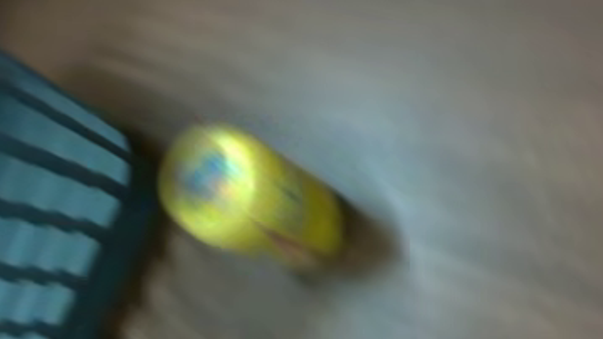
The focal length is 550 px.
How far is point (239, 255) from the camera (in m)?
0.352
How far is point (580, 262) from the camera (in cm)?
25.3
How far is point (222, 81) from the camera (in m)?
0.401
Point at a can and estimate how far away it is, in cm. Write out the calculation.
Pixel: (244, 200)
Edge pixels: (222, 247), (282, 158)
Size in the image = sqrt((282 - 222)^2 + (247 - 158)^2) = 107 px
Physical size: about 5.2 cm
Depth = focal length * physical size / size in the image = 550 * 5.2 / 107 = 26.7 cm
